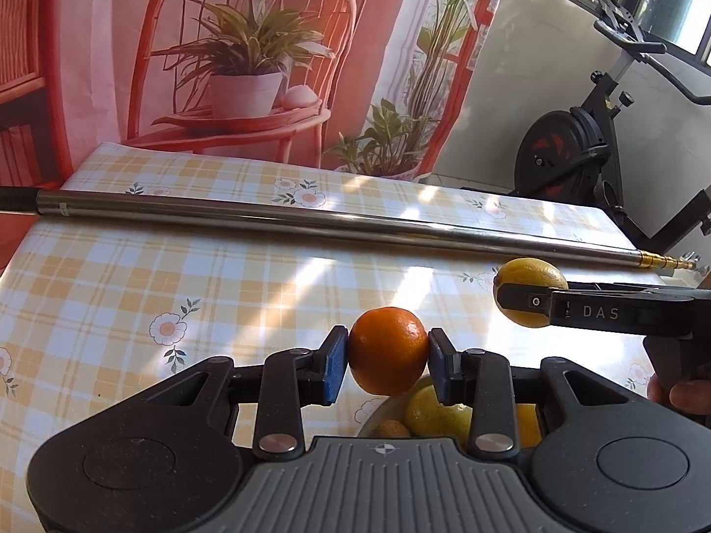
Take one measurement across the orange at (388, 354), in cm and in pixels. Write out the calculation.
True span ≈ 3.6 cm
Opposite edges: (388, 306), (388, 395)
Apparent span = 395 − 306 = 89 px
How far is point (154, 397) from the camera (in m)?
0.070
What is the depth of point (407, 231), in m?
0.390
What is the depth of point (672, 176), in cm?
105.5
